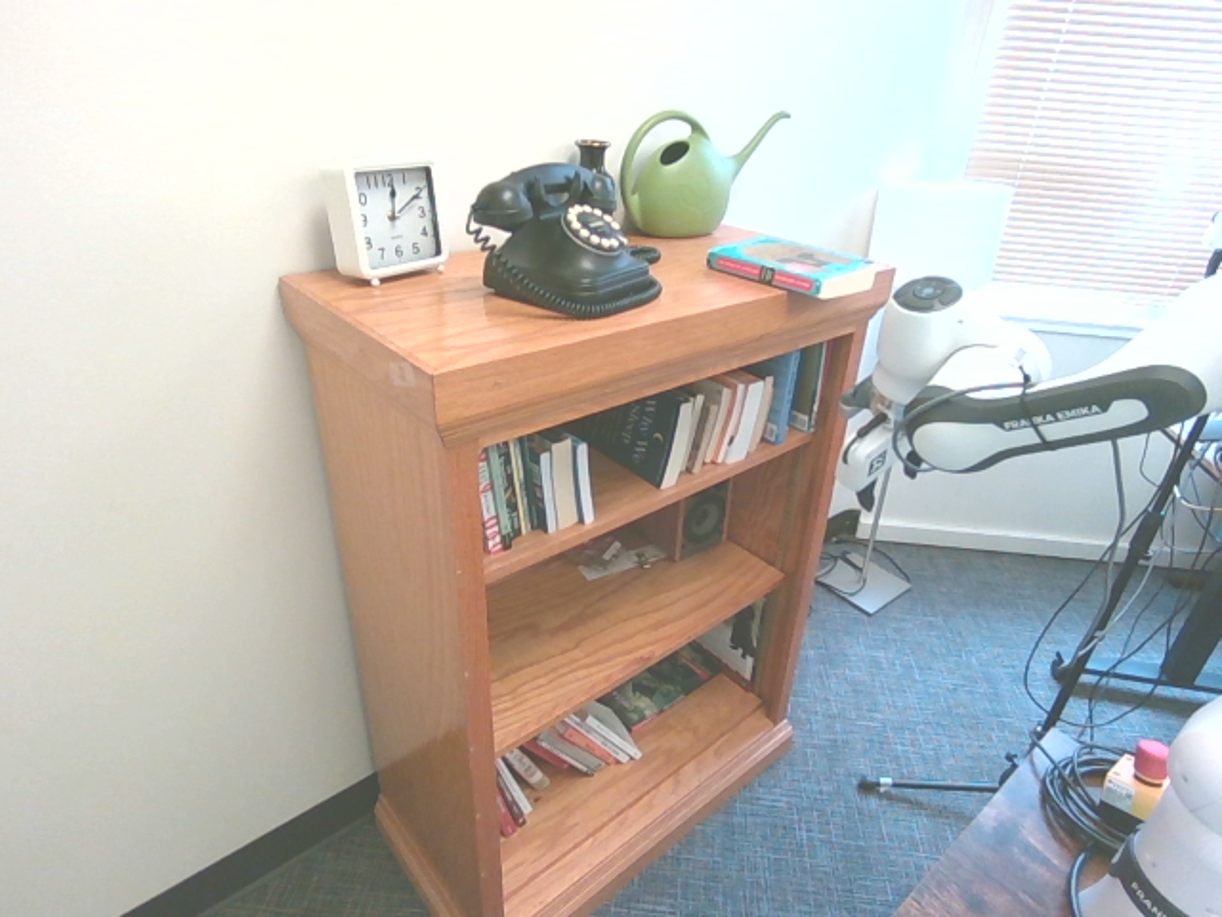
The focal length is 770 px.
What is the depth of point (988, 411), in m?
0.718
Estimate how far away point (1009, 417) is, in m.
0.704
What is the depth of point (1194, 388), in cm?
60.7
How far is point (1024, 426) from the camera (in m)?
0.700
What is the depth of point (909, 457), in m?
1.066
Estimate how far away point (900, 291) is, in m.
0.815
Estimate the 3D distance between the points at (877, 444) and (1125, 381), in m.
0.307
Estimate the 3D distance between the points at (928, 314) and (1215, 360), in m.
0.247
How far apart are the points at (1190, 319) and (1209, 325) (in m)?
0.015
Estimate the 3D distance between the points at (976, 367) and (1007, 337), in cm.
5.2
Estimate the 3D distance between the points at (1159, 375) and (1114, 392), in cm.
3.3
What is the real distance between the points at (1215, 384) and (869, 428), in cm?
34.8
